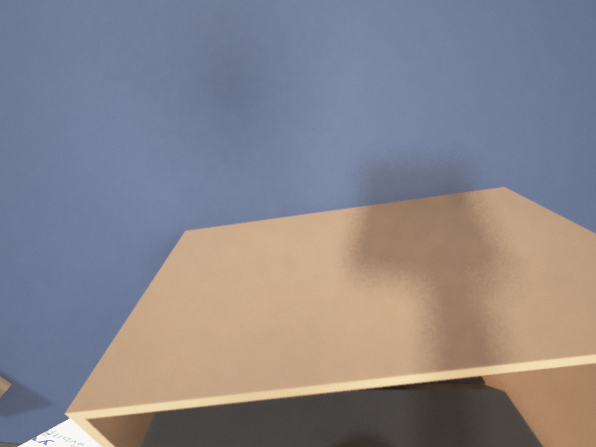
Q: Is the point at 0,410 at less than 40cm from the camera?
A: yep
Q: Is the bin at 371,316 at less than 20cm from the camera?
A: yep
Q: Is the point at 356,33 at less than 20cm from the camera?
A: yep
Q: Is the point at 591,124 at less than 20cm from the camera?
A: yep
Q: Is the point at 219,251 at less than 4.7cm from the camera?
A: nope
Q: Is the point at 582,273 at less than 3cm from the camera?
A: nope
